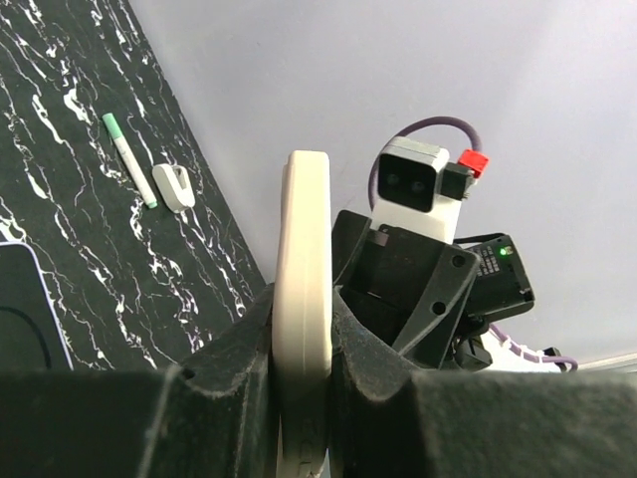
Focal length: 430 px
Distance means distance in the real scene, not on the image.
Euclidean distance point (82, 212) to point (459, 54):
56.2 cm
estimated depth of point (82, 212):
43.3 cm
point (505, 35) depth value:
63.0 cm
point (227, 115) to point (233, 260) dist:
24.9 cm
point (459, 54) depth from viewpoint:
65.0 cm
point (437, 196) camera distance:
28.5 cm
